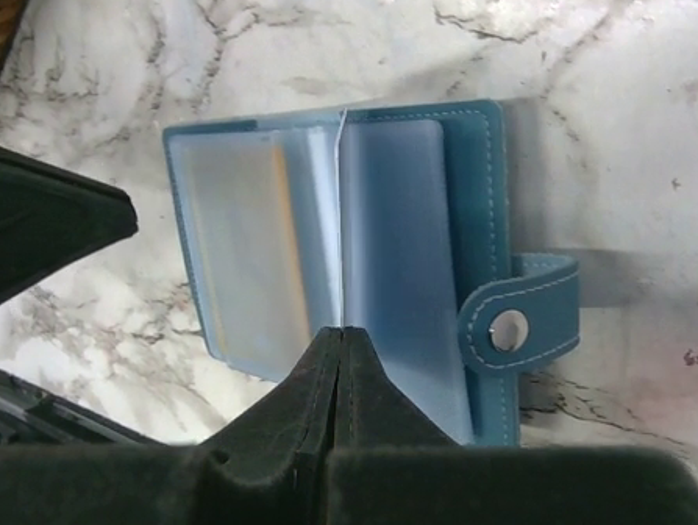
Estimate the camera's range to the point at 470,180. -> 15.5cm, roughly.
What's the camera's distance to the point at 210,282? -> Close to 24.8cm.
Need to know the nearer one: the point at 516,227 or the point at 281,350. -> The point at 516,227 is nearer the lens.
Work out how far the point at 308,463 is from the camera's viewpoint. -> The point at 308,463 sits about 7.1cm away.
